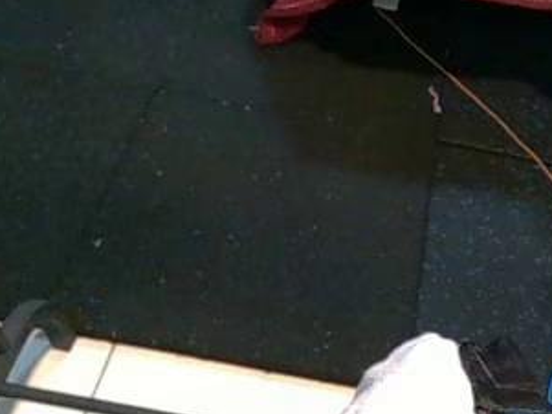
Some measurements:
Of the point at (30, 394) and the point at (158, 121), the one nearer the lens is the point at (30, 394).
The camera sees the point at (204, 392) at a depth of 90.8cm.
distance from the point at (103, 237) to the point at (30, 394) is roughly 29.5cm
